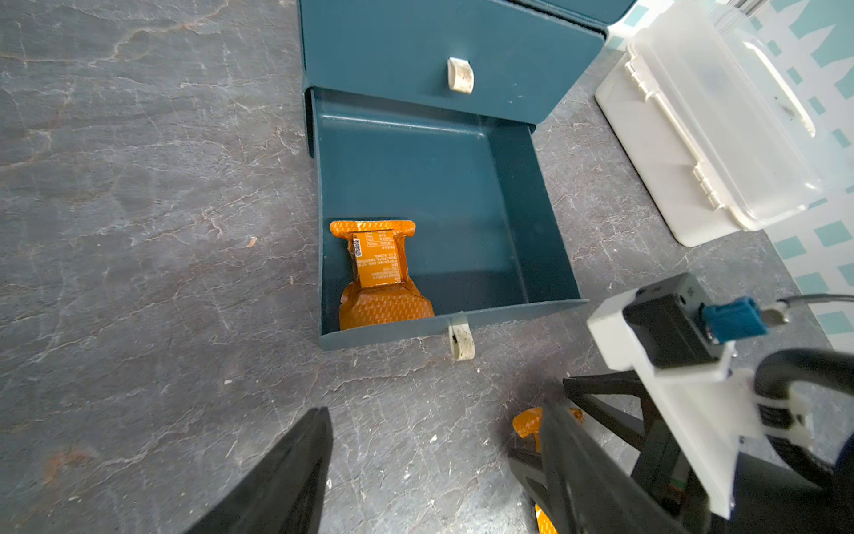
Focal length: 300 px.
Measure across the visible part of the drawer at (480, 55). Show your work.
Real span: about 18.1 cm
Edge pixels: (301, 25), (582, 72)
Span in pixels = sqrt((582 - 301)^2 + (72 - 25)^2) = 285 px
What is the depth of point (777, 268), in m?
0.445
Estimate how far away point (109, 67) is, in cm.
23.2
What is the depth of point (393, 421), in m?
0.207
